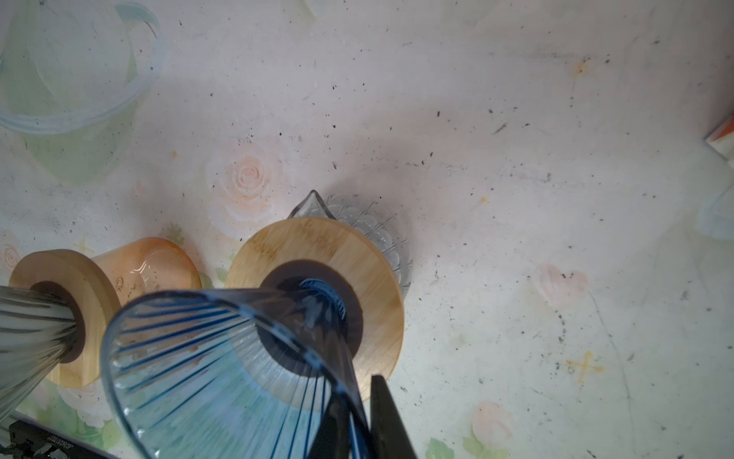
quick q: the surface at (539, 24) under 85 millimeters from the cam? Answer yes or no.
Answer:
no
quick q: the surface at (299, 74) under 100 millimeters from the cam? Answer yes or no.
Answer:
no
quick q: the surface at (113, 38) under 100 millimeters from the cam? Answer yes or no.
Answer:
no
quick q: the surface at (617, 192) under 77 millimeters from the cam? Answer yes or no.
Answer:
no
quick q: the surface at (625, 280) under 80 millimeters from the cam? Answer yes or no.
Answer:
no
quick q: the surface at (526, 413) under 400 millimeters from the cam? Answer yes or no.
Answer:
yes
